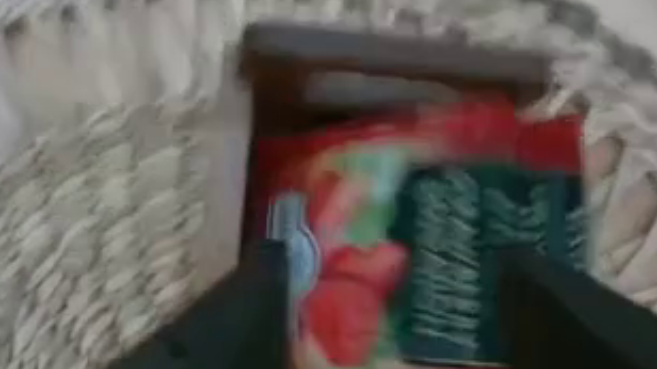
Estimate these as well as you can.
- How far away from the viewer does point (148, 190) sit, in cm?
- Somewhere near 20.0 cm.
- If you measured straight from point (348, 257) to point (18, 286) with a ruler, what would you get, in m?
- Best guess: 0.096 m.
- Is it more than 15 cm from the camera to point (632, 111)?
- Yes.
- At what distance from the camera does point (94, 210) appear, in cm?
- Point (94, 210) sits about 19.7 cm away.
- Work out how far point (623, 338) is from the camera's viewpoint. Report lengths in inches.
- Estimated at 2.9 in.
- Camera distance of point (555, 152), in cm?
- 15.0 cm from the camera.
